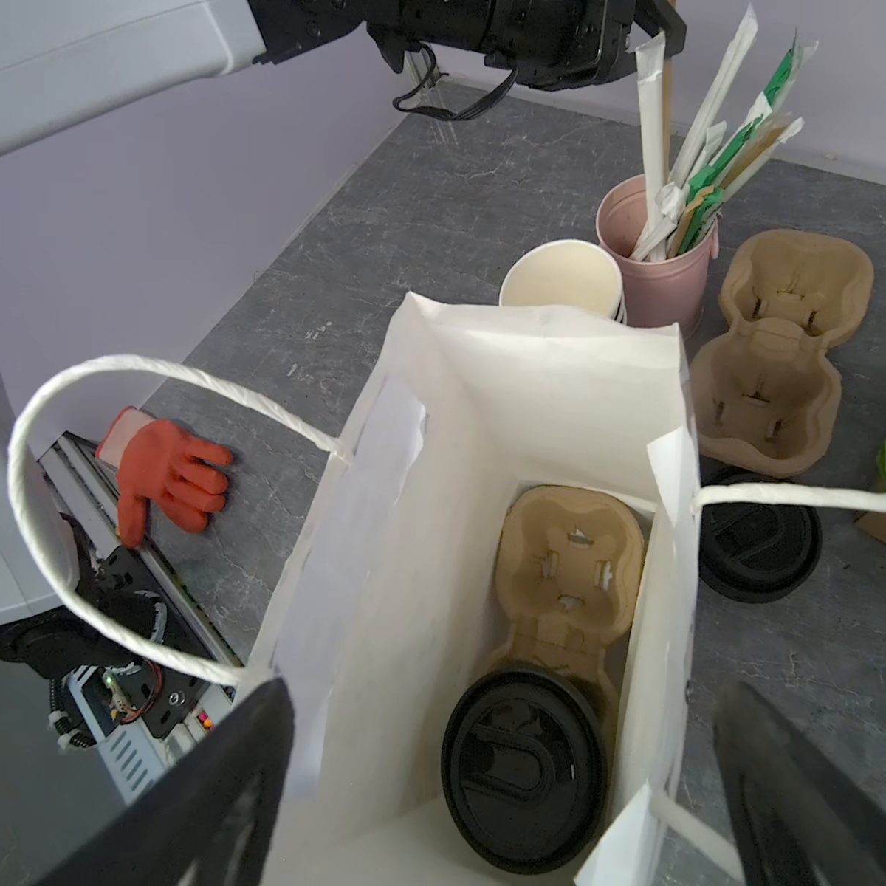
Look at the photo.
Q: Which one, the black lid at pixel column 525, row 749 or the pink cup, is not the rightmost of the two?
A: The black lid.
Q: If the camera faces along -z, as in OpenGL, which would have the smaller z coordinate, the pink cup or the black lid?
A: The pink cup.
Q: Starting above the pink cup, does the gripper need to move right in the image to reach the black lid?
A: No.
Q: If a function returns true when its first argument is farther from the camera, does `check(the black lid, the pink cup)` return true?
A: No.
